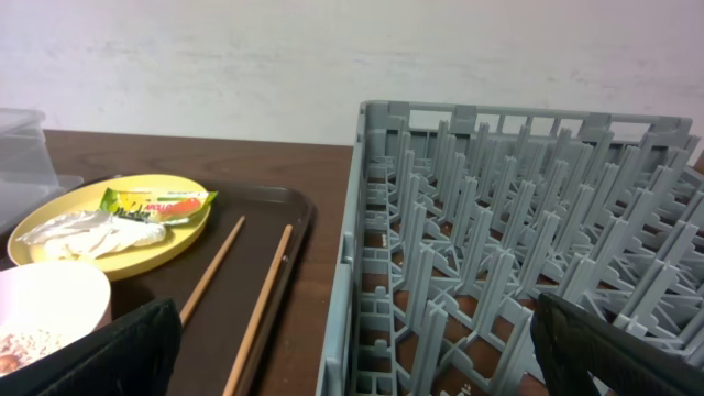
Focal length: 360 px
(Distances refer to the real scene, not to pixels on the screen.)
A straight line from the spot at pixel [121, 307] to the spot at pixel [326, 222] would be eight inches long.
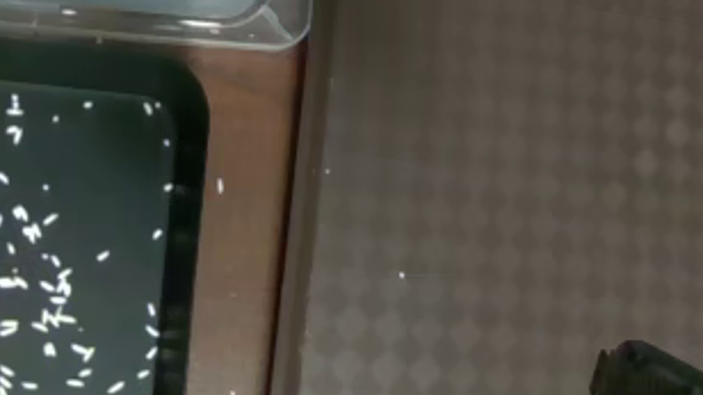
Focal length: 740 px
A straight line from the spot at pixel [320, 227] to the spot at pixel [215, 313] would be two inches long.
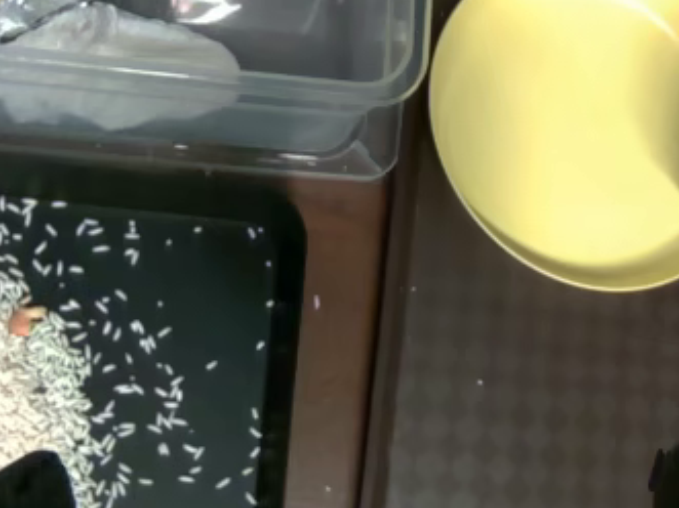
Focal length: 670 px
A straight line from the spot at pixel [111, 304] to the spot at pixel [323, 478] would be five inches long.
